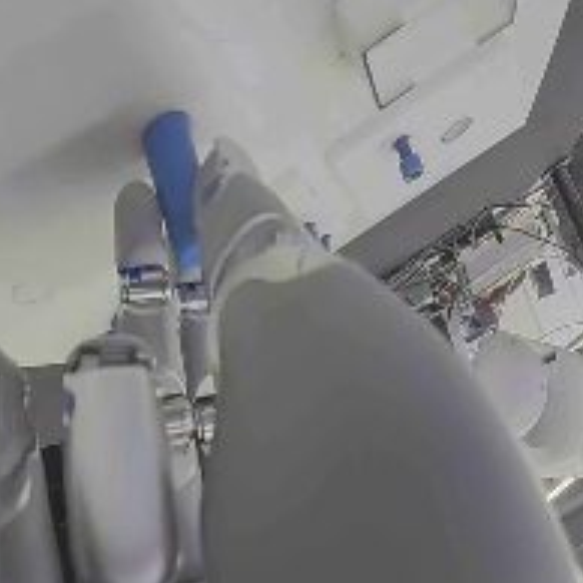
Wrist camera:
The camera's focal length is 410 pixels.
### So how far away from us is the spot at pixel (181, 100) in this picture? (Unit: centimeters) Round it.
~13 centimeters

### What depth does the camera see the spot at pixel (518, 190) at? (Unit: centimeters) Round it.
~57 centimeters

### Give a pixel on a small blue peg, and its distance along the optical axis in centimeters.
(169, 169), 12 centimeters

